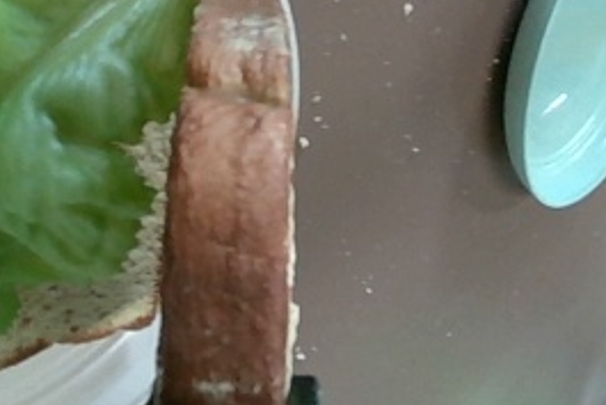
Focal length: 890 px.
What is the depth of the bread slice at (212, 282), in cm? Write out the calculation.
Actual size ≈ 1.8 cm
Endpoints: (161, 281), (291, 286)
Apparent size = sqrt((291 - 161)^2 + (286 - 281)^2) = 130 px
Distance from the camera = focal length * actual size / apparent size = 890 * 1.8 / 130 = 12.3 cm
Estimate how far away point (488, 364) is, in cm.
61.7
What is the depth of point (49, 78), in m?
0.222
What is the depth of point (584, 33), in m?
0.528
